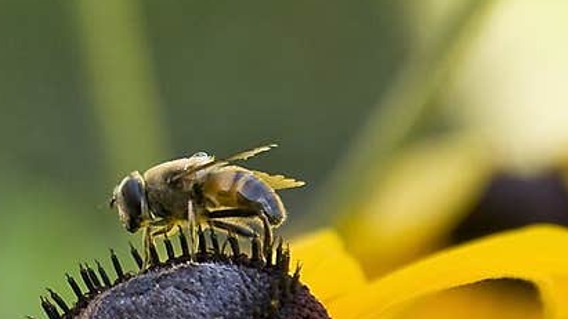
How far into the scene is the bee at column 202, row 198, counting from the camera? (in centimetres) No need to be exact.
22 cm.
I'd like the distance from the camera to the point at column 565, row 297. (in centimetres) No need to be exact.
21 cm.
